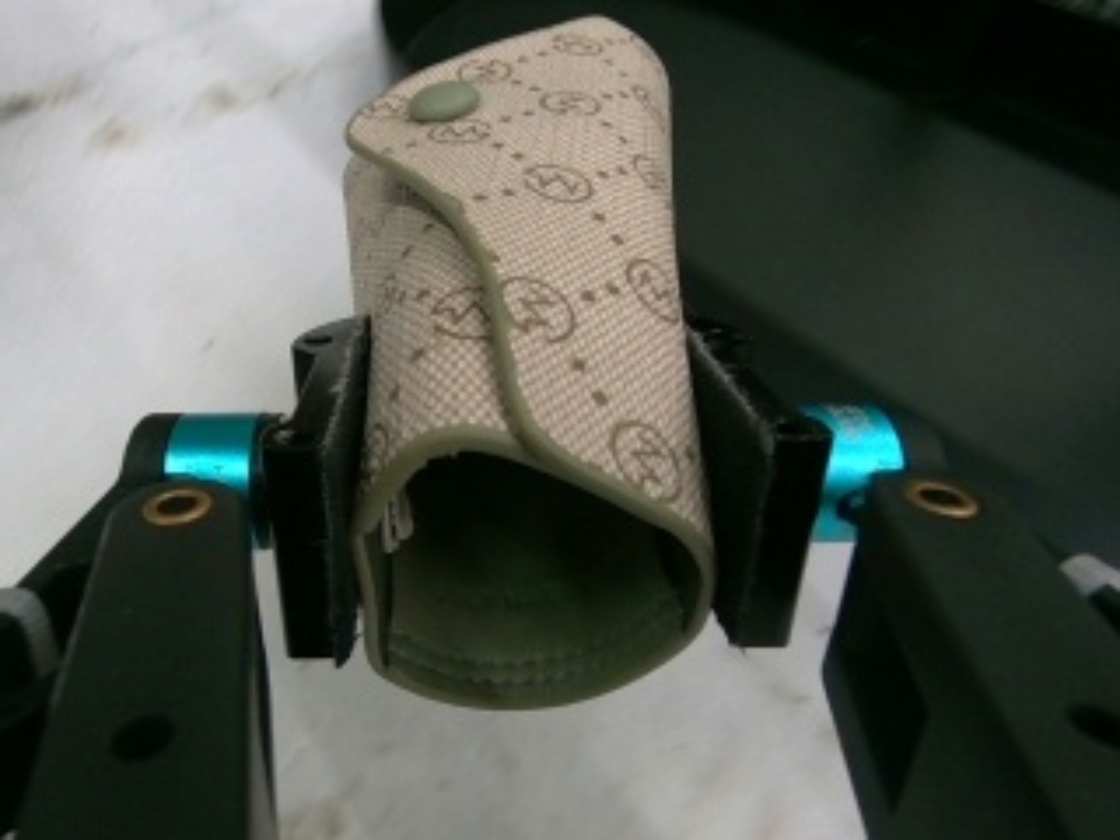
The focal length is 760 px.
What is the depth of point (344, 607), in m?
0.083
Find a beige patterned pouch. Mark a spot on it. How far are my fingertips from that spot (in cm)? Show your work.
Where the fingertips would meet: pixel (514, 463), depth ≈ 11.2 cm
Beige patterned pouch: pixel (488, 589), depth ≈ 10.2 cm
Ahead = object depth - fingertip depth = 10.2 - 11.2 = -1.0 cm
Right of the fingertips ≈ -0.4 cm
Down from the fingertips ≈ 1.6 cm
Straight-line distance = sqrt(ahead^2 + right^2 + down^2) = sqrt((-1.0)^2 + (-0.4)^2 + 1.6^2) = 1.9 cm
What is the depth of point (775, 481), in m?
0.078
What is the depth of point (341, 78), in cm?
26.4
